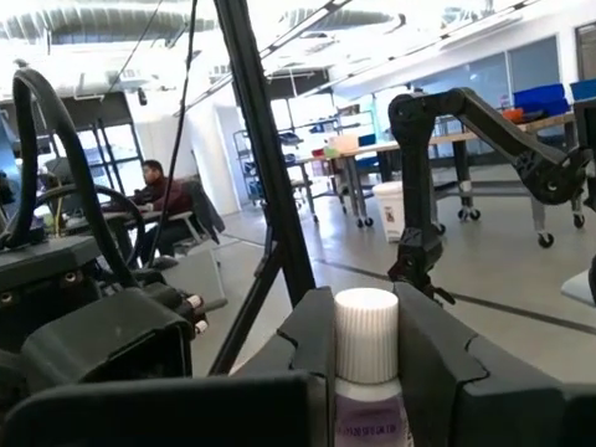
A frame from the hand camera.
Prompt: I wonder if the surface at (167,87) is further away from the camera than the white tube at (364,361).
Response: Yes

Prompt: I wonder if the surface at (508,267) is further away from the camera than the surface at (75,78).
Response: No

Prompt: I wonder if the surface at (324,191) is further away from the camera than the surface at (577,330).
Response: Yes

Prompt: I wonder if the surface at (455,323) is further away from the camera than the surface at (569,348).
Response: No

Prompt: Report the point-to-point distance between the surface at (167,87) and the surface at (508,267).
Response: ~4.71m

